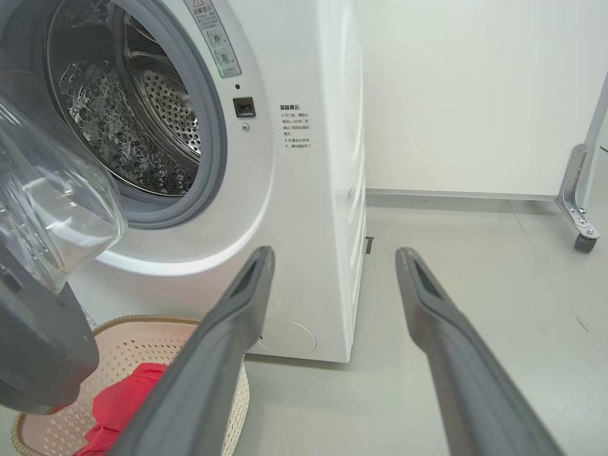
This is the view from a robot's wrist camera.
From where the camera sits, does the steel drum @ 126,126 lie nearer than the basket @ 126,323? Write 1 for yes and 0 for no. 0
Distance of the surface at 392,203 from the lens? Measure in cm. A rough figure will do. Around 104 cm.
Check: the caster @ 582,244 nearer than 52 cm to camera? Write 1 for yes and 0 for no. 0
